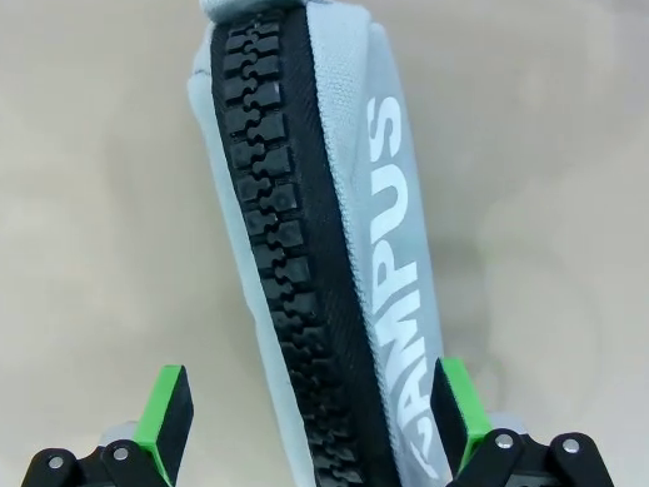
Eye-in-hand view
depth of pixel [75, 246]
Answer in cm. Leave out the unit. 19.9
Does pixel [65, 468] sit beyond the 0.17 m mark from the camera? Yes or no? No
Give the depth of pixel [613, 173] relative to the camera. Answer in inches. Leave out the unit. 7.0
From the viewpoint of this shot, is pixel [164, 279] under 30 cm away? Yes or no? Yes
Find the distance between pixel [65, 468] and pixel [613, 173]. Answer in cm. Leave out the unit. 23.0
